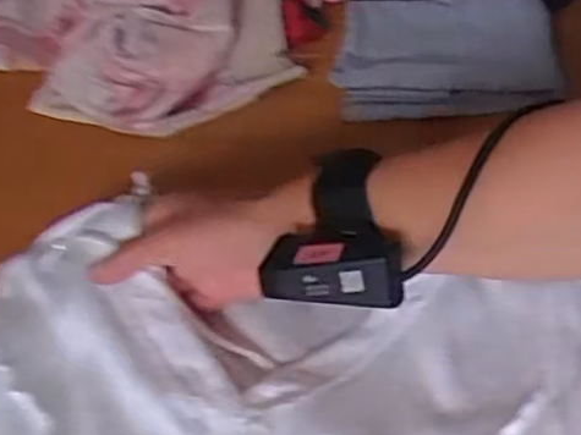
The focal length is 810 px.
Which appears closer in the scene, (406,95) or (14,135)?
(406,95)

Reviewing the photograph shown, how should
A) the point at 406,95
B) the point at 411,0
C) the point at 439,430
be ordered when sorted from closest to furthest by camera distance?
1. the point at 439,430
2. the point at 406,95
3. the point at 411,0

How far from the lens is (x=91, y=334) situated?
1.705 ft

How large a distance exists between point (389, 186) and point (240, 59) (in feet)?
1.103

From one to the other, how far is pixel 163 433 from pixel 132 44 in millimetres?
365

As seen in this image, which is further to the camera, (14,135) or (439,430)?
(14,135)

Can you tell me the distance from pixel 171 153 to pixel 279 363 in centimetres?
23.0

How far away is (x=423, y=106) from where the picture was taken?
64.4cm

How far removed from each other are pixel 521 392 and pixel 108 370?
9.35 inches

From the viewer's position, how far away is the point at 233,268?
1.571 feet

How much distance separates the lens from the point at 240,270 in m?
0.481

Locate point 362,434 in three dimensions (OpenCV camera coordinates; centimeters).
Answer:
(4.3, 12.0, 46.3)

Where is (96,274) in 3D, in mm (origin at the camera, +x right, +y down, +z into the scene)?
(-104, 31, 493)

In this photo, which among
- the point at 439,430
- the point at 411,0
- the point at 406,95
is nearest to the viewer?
the point at 439,430

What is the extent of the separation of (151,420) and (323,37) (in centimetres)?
39.2

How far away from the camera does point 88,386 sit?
0.510m

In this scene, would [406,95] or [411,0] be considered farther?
[411,0]

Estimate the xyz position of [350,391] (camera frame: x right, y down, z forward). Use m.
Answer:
(0.038, 0.101, 0.485)

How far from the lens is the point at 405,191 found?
41.0 cm

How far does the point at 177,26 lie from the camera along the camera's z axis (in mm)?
699

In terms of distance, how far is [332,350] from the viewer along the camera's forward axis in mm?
506

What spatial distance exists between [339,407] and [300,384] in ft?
0.089

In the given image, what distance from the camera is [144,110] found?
0.687 metres
